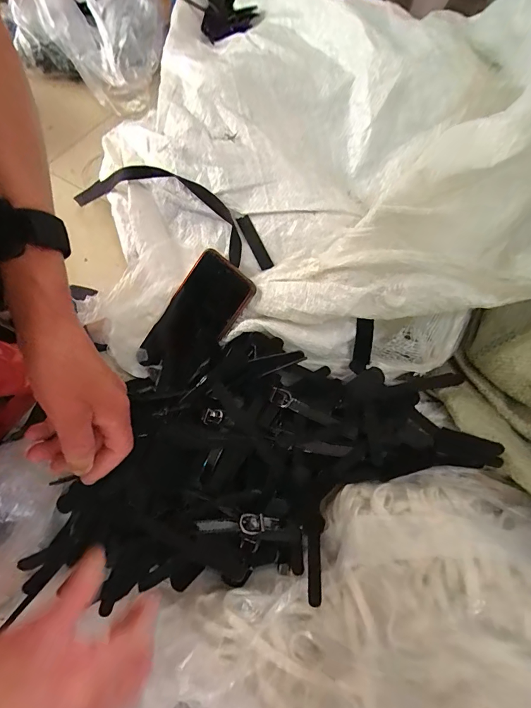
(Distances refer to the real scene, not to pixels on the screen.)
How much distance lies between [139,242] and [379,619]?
0.432 metres

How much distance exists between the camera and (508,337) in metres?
0.339

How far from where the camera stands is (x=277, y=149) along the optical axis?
43.2 centimetres

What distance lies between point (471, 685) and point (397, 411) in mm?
196

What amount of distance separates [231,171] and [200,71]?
0.151m

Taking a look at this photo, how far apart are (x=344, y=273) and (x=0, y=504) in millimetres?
387

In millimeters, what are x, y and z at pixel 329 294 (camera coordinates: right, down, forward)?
(61, -57, 355)

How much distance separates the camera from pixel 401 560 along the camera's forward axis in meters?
0.280

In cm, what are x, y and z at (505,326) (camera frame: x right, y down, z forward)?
(21.8, -2.5, 34.1)

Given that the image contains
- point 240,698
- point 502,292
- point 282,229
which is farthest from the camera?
point 282,229

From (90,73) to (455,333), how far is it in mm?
780

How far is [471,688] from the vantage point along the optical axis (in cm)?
23.7

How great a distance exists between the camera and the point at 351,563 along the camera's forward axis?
29.5 centimetres

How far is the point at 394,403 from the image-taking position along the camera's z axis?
0.358 m

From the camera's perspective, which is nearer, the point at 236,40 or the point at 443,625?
the point at 443,625

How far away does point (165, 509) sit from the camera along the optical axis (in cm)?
31.4

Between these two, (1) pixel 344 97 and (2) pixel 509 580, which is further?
(1) pixel 344 97

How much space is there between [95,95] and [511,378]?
2.730 feet

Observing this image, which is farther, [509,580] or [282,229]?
[282,229]

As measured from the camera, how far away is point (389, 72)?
0.441m

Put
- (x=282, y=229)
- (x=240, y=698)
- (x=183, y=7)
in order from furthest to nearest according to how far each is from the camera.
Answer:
1. (x=183, y=7)
2. (x=282, y=229)
3. (x=240, y=698)

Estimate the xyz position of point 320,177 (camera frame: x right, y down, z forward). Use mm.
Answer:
(65, -206, 438)

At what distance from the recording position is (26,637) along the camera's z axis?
19.8 cm
